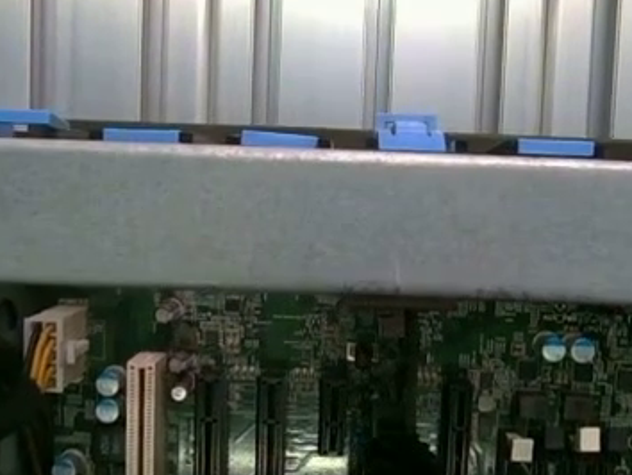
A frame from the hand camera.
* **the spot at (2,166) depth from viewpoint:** 82 millimetres
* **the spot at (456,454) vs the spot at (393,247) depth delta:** 150 millimetres
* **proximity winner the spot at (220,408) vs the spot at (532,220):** the spot at (532,220)
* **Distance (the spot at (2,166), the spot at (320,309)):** 159 millimetres
